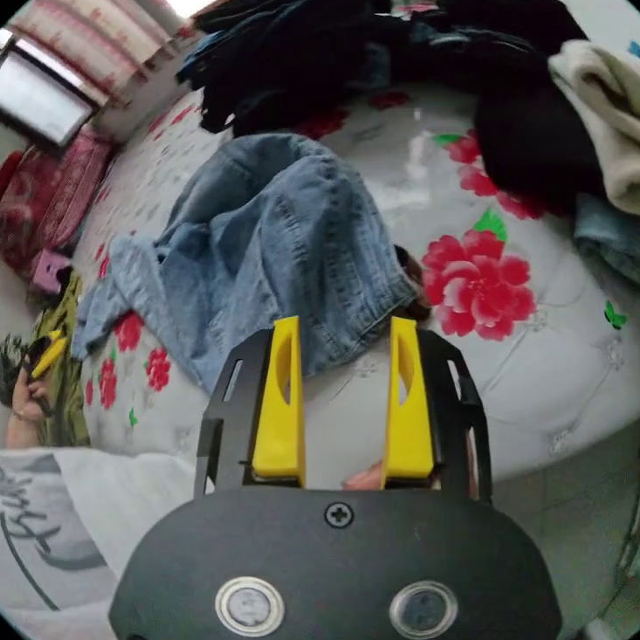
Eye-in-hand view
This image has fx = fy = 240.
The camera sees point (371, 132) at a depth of 37.3 cm.
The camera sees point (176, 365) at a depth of 39.7 cm.
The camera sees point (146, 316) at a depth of 43.4 cm.
